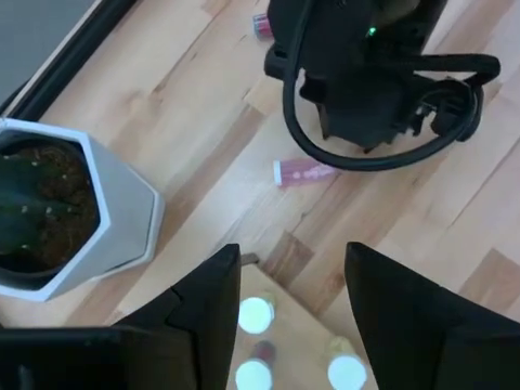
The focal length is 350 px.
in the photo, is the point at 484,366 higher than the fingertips no
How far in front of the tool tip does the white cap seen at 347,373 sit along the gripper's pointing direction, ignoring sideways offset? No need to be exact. 4 inches
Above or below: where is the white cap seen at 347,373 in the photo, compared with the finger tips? below
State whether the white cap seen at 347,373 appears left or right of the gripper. right
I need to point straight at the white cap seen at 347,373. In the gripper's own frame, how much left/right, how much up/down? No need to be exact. 2 inches right; 6 inches down
